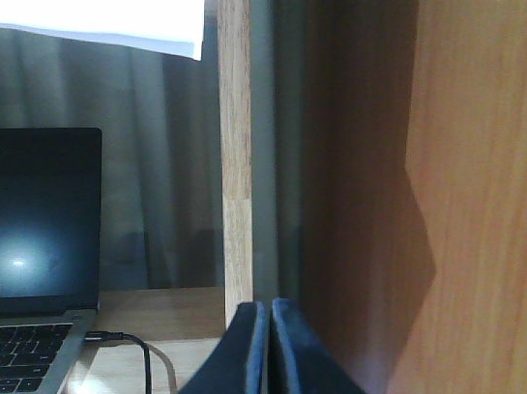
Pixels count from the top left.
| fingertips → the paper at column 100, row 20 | 15.2 cm |
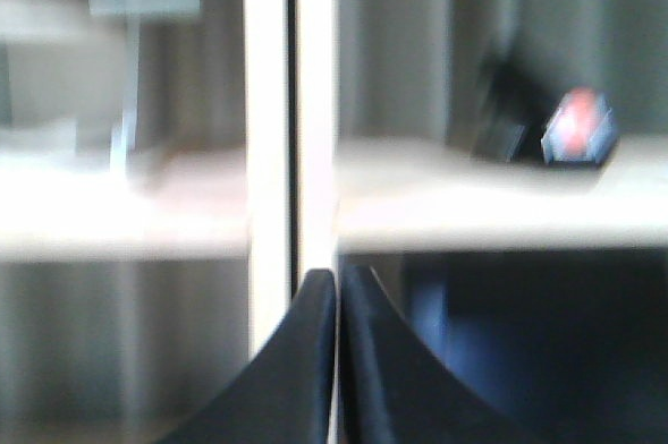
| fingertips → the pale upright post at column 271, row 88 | 17.2 cm |
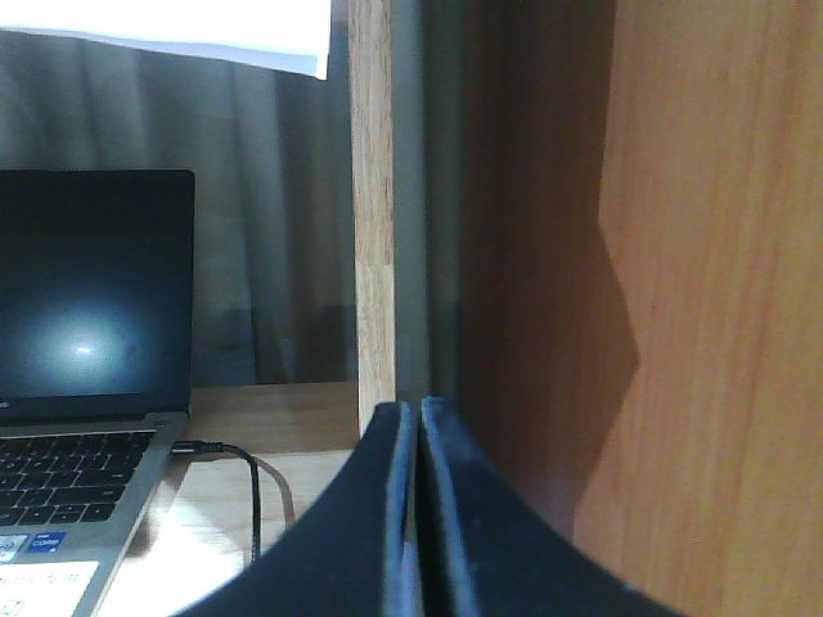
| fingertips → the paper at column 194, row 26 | 15.2 cm |
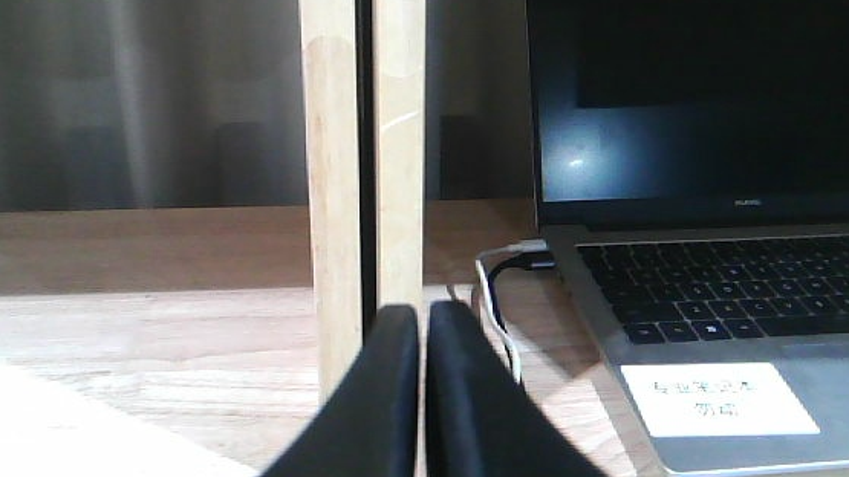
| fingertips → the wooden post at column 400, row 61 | 15.5 cm |
